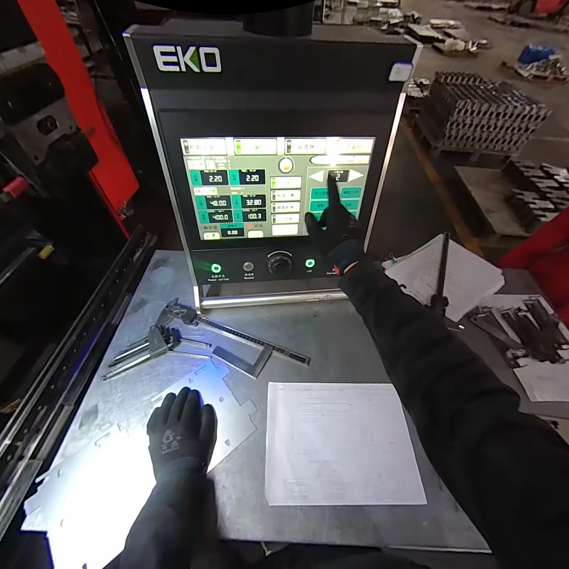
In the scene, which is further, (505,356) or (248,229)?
(505,356)

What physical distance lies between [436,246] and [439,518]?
2.324 feet

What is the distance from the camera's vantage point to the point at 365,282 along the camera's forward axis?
1.350 ft

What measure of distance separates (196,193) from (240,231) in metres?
0.11

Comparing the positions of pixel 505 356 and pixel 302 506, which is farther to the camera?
pixel 505 356

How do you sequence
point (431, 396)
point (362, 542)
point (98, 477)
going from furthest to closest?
point (98, 477) → point (362, 542) → point (431, 396)

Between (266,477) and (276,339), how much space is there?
280 millimetres

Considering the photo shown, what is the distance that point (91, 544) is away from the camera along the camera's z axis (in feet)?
1.40

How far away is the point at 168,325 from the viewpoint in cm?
65.0

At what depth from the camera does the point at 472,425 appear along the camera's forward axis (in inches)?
11.03

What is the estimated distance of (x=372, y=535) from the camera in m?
0.43

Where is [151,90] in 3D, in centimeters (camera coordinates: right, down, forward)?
(-20.3, -29.5, 38.4)

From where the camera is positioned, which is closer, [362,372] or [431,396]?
[431,396]

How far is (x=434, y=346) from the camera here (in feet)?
1.10

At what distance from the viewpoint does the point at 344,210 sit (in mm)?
457

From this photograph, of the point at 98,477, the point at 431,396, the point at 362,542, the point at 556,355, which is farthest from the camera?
the point at 556,355

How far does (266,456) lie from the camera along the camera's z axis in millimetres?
494

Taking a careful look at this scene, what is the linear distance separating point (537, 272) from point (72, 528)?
5.228 feet

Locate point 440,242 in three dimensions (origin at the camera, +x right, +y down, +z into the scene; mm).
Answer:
(528, -141, 857)

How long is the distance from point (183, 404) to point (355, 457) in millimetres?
363

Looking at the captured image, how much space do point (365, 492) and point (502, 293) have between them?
2.236 feet

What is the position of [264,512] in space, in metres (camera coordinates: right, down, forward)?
(-0.035, 0.408, 0.452)

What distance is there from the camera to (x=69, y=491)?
46.0cm
